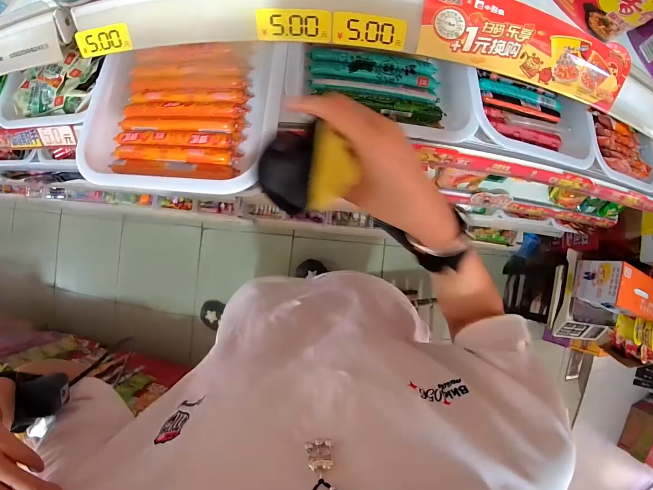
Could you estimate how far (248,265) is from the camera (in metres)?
1.459

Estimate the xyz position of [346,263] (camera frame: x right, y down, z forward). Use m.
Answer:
(0.088, 0.078, 1.484)

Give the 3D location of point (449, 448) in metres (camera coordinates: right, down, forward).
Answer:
(0.091, 0.135, 0.193)

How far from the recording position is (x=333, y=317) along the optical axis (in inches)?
15.98

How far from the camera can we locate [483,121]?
38.4cm

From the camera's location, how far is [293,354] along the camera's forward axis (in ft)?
1.041

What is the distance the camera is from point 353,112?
0.229 m

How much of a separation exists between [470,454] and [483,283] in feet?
0.642

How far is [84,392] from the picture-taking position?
26.9 cm

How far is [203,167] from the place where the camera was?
37.1cm

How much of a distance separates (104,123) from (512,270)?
1.712 m

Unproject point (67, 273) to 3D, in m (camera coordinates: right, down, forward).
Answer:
(-1.268, 0.155, 1.342)

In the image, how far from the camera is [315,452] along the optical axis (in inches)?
7.96

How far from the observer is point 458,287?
339 mm
